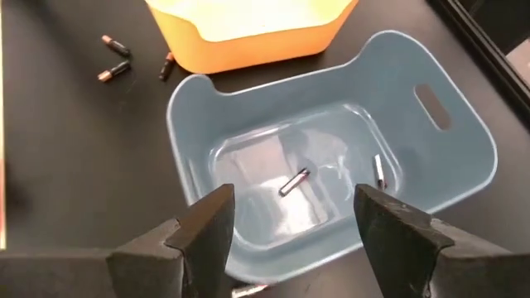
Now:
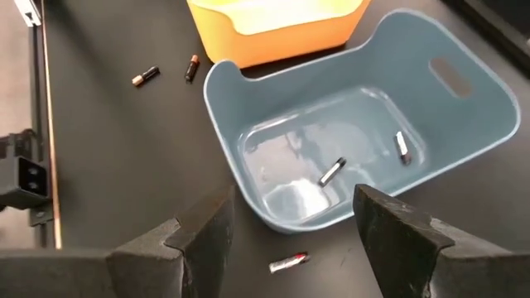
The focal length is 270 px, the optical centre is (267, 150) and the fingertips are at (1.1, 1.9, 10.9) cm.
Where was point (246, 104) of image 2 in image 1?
[218, 118]
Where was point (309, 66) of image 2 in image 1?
[289, 82]
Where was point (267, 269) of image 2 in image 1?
[229, 294]
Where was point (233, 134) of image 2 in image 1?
[202, 150]
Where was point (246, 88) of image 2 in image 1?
[218, 102]
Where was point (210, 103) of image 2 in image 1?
[173, 124]
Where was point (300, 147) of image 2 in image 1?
[276, 164]
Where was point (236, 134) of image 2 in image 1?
[205, 150]
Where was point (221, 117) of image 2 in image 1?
[188, 136]
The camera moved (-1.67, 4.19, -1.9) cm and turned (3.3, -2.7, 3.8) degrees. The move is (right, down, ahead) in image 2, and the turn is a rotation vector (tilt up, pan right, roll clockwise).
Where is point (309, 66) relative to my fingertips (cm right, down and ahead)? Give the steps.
In image 1: (289, 82)
Lens distortion: small
Without the rotation = (289, 82) rotated by (-3.3, 2.7, -3.8) degrees = (297, 96)
Parallax in y = 96 - 66 = 30 px
Pixels from centre = 96 - 150 = -54 px
Depth = (focal length × move down - pixels from centre × move ahead) / parallax = (270 × 4.19 - (-54) × (-1.9)) / 30 = (1131.3 - 102.6) / 30 = 1028.7 / 30 = 34.3 cm
Right of the camera = (x - centre x) × depth / focal length = (309 - 267) × 34.3 / 270 = 5.3 cm
Down from the camera = (y - centre y) × depth / focal length = (66 - 150) × 34.3 / 270 = -10.7 cm
Offset = (right, down, depth) - fingertips = (5.3, -10.7, 34.3) - (1.1, 1.9, 10.9) = (4.2, -12.6, 23.4) cm
Between the fingers? no
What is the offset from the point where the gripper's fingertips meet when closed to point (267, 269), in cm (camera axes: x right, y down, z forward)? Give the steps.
In image 1: (229, 294)
Lens distortion: small
Without the rotation = (229, 294) rotated by (-3.3, 2.7, -3.8) degrees = (251, 316)
Parallax in y = 316 - 269 = 47 px
Pixels from centre = 316 - 150 = 166 px
Depth = (focal length × move down - pixels from centre × move ahead) / parallax = (270 × 4.19 - 166 × (-1.9)) / 47 = (1131.3 - (-315.4)) / 47 = 1446.7 / 47 = 30.8 cm
Right of the camera ≈ 0.1 cm
Down from the camera ≈ 13.7 cm
Offset = (right, down, depth) - fingertips = (0.1, 13.7, 30.8) - (1.1, 1.9, 10.9) = (-1.0, 11.8, 19.9) cm
Between the fingers? no
